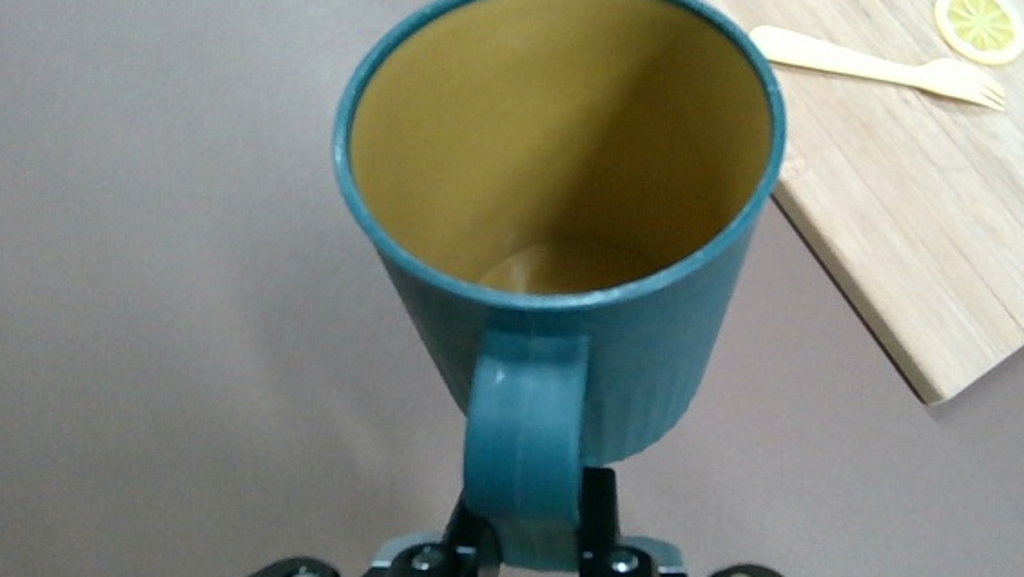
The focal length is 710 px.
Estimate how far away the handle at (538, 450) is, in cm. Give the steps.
Actual size: about 1.8 cm
Edge pixels: (467, 447), (579, 453)
Size in pixels = sqrt((579 - 467)^2 + (453 - 447)^2) = 112 px
Depth = focal length * actual size / size in pixels = 710 * 1.8 / 112 = 11.4 cm
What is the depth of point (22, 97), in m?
0.360
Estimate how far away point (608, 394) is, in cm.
14.1
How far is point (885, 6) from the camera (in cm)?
43.5
